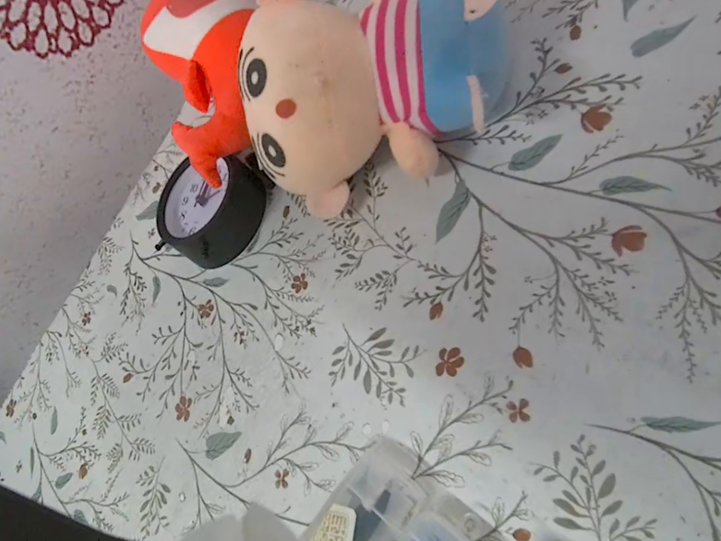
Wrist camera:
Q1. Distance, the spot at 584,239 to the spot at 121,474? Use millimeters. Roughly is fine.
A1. 361 millimetres

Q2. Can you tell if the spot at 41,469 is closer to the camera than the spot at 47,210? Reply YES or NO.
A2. YES

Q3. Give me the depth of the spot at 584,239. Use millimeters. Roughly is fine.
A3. 357 millimetres

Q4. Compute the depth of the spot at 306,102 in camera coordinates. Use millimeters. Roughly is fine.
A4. 384 millimetres

